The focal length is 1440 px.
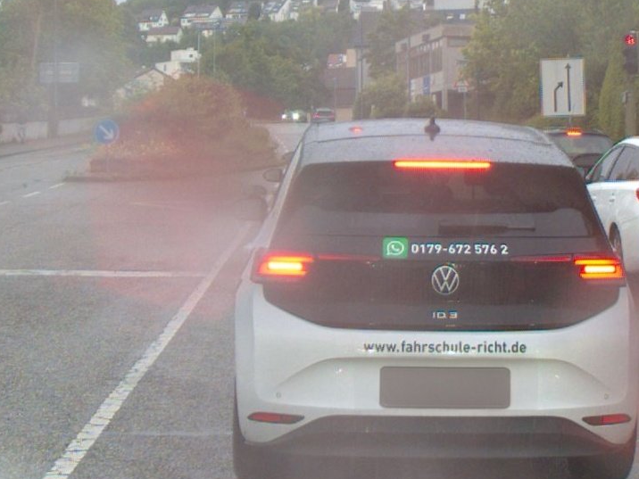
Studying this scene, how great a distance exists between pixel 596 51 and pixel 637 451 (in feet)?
122

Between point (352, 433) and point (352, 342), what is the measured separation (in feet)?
1.11

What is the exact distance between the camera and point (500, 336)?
5.74m

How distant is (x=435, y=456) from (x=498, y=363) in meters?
0.43

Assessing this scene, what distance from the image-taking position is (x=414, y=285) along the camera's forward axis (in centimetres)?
579

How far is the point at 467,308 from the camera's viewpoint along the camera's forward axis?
5783mm

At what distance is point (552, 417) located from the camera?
18.9ft

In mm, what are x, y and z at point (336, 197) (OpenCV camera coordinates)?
(72, -165, 5962)

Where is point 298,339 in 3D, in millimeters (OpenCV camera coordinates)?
(-81, 378, 5824)

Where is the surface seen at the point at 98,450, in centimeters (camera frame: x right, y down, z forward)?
(-104, 95, 695)

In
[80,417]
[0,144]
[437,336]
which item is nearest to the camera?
[437,336]

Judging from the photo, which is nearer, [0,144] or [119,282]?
[119,282]

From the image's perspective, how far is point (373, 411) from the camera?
578 cm

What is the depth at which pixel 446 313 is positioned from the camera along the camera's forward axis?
5799 mm

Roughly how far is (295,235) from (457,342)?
78 centimetres

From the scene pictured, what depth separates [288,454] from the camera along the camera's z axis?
19.0 ft

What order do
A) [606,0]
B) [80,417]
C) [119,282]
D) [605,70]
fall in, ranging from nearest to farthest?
1. [80,417]
2. [119,282]
3. [605,70]
4. [606,0]

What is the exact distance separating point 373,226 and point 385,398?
0.66 metres

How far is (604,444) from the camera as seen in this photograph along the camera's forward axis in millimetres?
5792

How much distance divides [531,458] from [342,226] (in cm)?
118

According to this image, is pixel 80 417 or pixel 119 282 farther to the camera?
pixel 119 282

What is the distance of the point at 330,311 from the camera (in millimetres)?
5799

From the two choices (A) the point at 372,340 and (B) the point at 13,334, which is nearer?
(A) the point at 372,340
